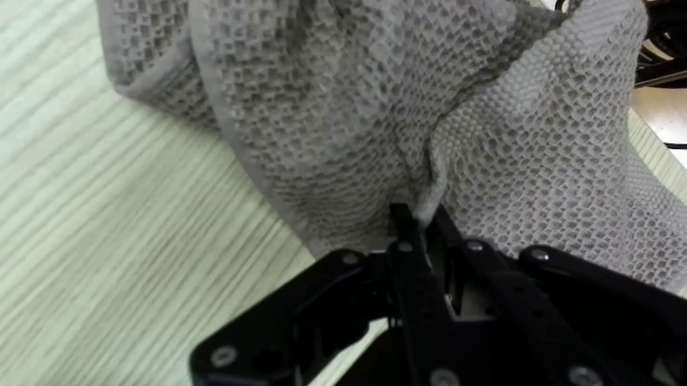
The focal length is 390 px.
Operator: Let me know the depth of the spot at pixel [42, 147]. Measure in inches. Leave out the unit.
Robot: 5.4
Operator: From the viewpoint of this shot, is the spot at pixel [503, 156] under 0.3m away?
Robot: yes
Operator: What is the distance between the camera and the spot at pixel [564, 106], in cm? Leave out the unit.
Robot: 16.1
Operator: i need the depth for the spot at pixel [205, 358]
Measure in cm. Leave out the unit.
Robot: 8.3
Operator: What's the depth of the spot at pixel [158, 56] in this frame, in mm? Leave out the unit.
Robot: 135
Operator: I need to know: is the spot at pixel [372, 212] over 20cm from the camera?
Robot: no
